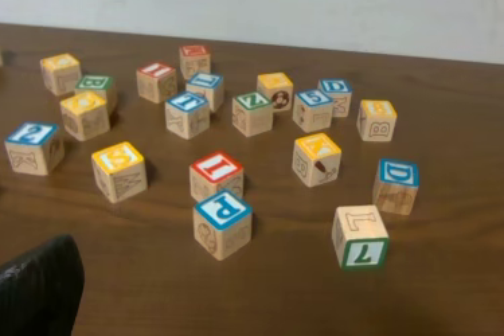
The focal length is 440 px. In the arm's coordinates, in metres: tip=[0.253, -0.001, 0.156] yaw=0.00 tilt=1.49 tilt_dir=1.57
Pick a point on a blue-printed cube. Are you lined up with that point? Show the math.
Blue-printed cube: at (398, 175)
Where the gripper would land if it went straight down: below the picture
Gap right in the picture ≈ 0.087 m
Gap up in the picture ≈ 0.212 m
Picture right, in the arm's axes = (cos(yaw), sin(yaw)) = (cos(0.00), sin(0.00)) = (1.000, 0.000)
Picture up, in the arm's axes = (-sin(yaw), cos(yaw)) = (0.000, 1.000)
Move = gap right × picture right + gap up × picture up = 0.087 × (1.000, 0.000) + 0.212 × (0.000, 1.000) = (0.087, 0.212) m
New position = tip + move = (0.253, -0.001) + (0.087, 0.212) = (0.340, 0.211) m
Distance to move = √(0.087² + 0.212²) = 0.229 m
Lined up (within 0.02 m)? 0.229 ≥ 0.02, so no
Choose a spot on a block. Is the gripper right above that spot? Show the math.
Block: at (222, 211)
Where the gripper would land if it went straight down: below the picture
Gap right in the picture ≈ -0.043 m
Gap up in the picture ≈ 0.157 m
Picture right, in the arm's axes = (cos(yaw), sin(yaw)) = (cos(0.00), sin(0.00)) = (1.000, 0.000)
Picture up, in the arm's axes = (-sin(yaw), cos(yaw)) = (0.000, 1.000)
Move = gap right × picture right + gap up × picture up = -0.043 × (1.000, 0.000) + 0.157 × (0.000, 1.000) = (-0.043, 0.157) m
New position = tip + move = (0.253, -0.001) + (-0.043, 0.157) = (0.210, 0.156) m
Distance to move = √((-0.043)² + 0.157²) = 0.163 m
Lined up (within 0.02 m)? 0.163 ≥ 0.02, so no
